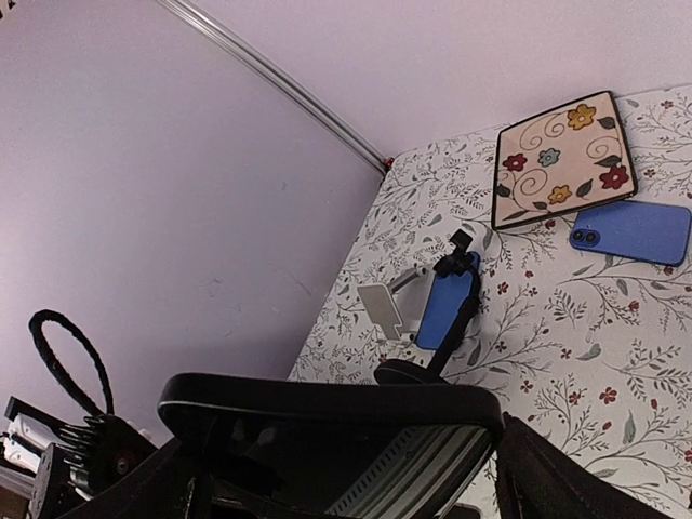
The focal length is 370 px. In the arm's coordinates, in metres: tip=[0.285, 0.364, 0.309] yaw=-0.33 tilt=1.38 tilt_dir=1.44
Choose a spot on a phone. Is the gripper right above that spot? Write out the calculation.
Phone: at (642, 231)
Spot straight below the gripper: (352, 446)
Error right in the picture ≈ 0.159 m
Error up in the picture ≈ 0.212 m
Picture right, in the arm's axes = (cos(yaw), sin(yaw)) = (cos(-0.33), sin(-0.33)) = (0.946, -0.324)
Picture up, in the arm's axes = (-sin(yaw), cos(yaw)) = (0.324, 0.946)
Move = error right × picture right + error up × picture up = 0.159 × (0.946, -0.324) + 0.212 × (0.324, 0.946) = (0.219, 0.149) m
New position = tip + move = (0.285, 0.364) + (0.219, 0.149) = (0.504, 0.513) m
Length of the move = √(0.219² + 0.149²) = 0.265 m
Lined up (within 0.02 m)? 0.265 ≥ 0.02, so no
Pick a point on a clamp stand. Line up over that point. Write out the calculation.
Clamp stand: at (393, 372)
Spot straight below the gripper: (352, 446)
Error right in the picture ≈ -0.132 m, after correcting for the viewing angle (in raw pixels, the point is right of the landing spot)
Error up in the picture ≈ 0.160 m
Picture right, in the arm's axes = (cos(yaw), sin(yaw)) = (cos(-0.33), sin(-0.33)) = (0.946, -0.324)
Picture up, in the arm's axes = (-sin(yaw), cos(yaw)) = (0.324, 0.946)
Move = error right × picture right + error up × picture up = -0.132 × (0.946, -0.324) + 0.160 × (0.324, 0.946) = (-0.073, 0.194) m
New position = tip + move = (0.285, 0.364) + (-0.073, 0.194) = (0.212, 0.558) m
Length of the move = √((-0.073)² + 0.194²) = 0.207 m
Lined up before moving (within 0.02 m)? 0.207 ≥ 0.02, so no
